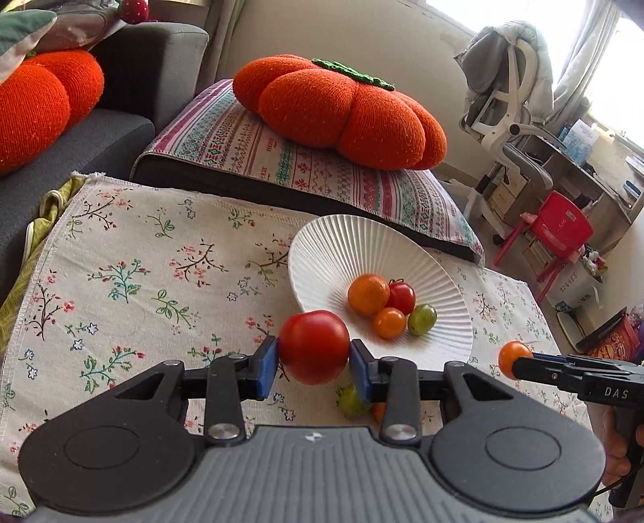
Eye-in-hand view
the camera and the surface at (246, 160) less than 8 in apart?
No
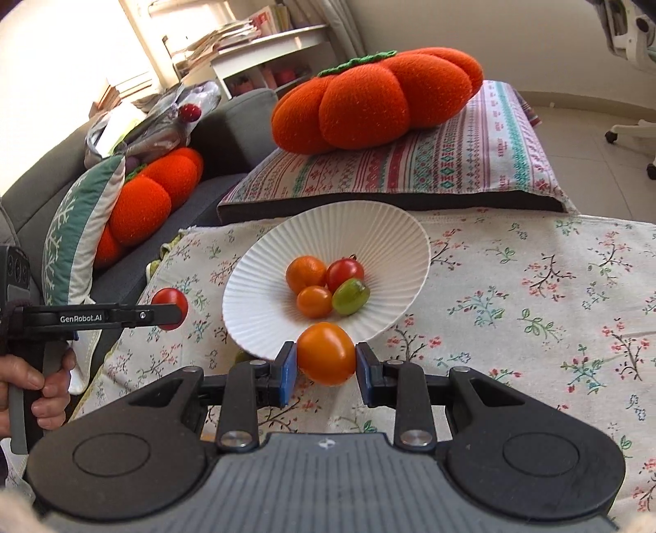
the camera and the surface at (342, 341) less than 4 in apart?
No
